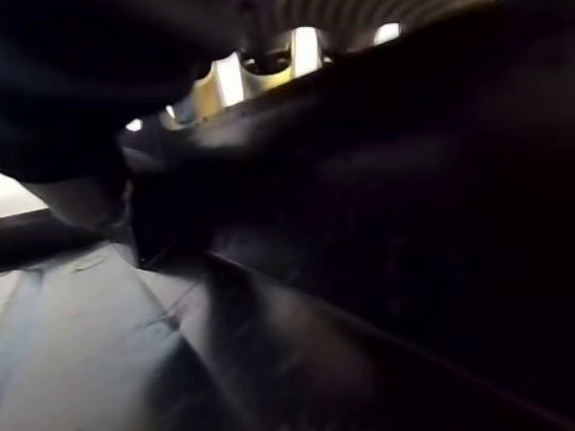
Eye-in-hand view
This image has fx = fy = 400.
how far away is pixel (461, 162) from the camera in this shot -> 5.2 cm
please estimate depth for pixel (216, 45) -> 6.1 cm
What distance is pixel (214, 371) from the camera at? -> 7.2 cm
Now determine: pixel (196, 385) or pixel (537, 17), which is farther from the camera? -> pixel (196, 385)
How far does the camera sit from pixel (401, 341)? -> 6.4 cm
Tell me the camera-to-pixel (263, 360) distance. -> 7.1 cm
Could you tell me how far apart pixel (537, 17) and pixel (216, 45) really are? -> 4.2 cm
